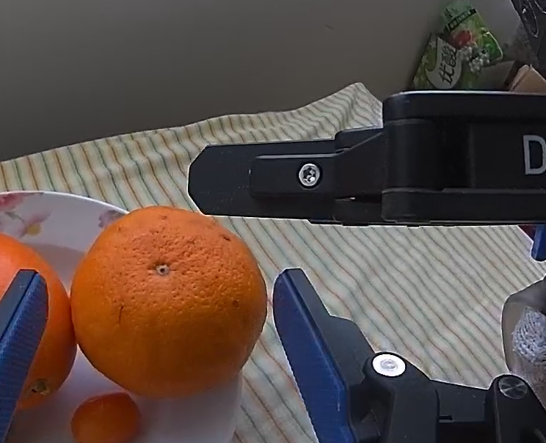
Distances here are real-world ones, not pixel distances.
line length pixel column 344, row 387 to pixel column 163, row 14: 42 centimeters.
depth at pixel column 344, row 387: 8 centimeters.
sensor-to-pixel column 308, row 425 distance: 20 centimeters.
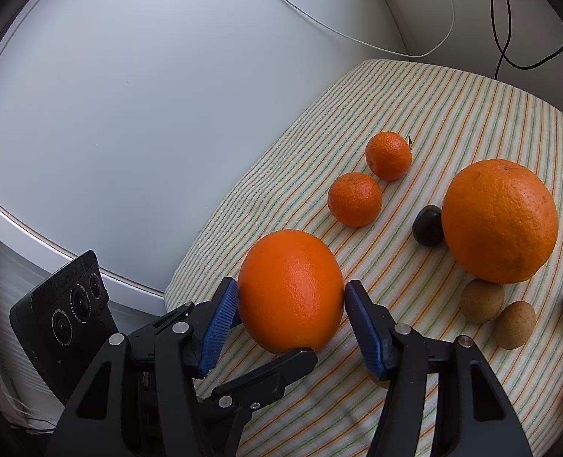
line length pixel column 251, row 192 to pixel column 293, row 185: 5 centimeters.
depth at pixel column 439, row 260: 11 centimeters.
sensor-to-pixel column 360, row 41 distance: 24 centimeters.
